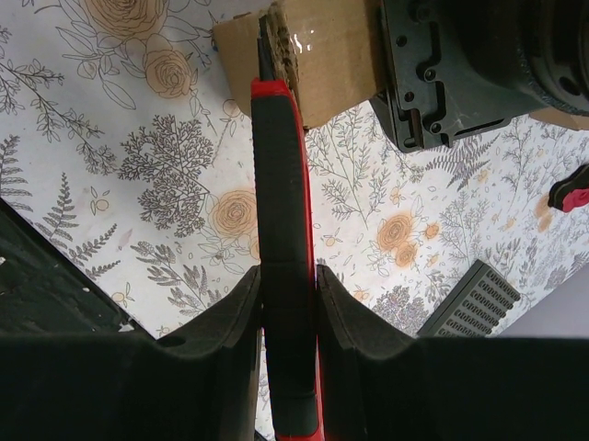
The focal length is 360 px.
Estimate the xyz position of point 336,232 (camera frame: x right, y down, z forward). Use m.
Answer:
(0.038, 0.008, 0.328)

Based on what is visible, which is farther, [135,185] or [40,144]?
[135,185]

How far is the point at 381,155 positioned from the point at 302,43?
7.39 inches

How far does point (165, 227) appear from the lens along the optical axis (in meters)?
0.250

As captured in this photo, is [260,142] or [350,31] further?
[350,31]

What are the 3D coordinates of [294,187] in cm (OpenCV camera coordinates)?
(0.0, -1.2, 12.1)

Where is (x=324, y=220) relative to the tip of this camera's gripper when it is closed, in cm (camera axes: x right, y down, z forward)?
(2.7, -2.2, 16.5)

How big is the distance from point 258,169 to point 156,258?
0.169m

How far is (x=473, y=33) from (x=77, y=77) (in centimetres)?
18.8

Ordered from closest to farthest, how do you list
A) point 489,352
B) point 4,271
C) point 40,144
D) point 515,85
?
point 489,352
point 515,85
point 40,144
point 4,271

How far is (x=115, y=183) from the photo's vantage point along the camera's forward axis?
0.728ft

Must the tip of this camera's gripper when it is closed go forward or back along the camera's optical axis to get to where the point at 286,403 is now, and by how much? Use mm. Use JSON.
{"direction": "back", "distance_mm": 31}

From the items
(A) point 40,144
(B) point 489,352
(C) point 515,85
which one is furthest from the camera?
(A) point 40,144

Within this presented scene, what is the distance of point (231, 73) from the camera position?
0.215 meters

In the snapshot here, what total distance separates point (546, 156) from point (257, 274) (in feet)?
1.470

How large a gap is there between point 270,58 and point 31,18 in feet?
0.424

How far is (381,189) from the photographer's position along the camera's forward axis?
0.329 m

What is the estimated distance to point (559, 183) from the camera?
474 mm

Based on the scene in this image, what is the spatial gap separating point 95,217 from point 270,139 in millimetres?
159

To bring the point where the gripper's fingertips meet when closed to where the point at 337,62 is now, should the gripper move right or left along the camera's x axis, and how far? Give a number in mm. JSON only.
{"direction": "right", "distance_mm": 19}

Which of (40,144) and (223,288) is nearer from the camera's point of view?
(40,144)

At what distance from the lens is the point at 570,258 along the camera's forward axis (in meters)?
0.610

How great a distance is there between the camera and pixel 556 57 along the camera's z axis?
8.3 centimetres

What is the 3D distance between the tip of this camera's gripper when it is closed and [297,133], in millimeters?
57

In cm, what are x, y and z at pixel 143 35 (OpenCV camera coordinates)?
(-8.2, -10.2, 19.3)

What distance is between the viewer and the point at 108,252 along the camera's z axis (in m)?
0.240

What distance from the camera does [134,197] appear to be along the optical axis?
0.232 metres
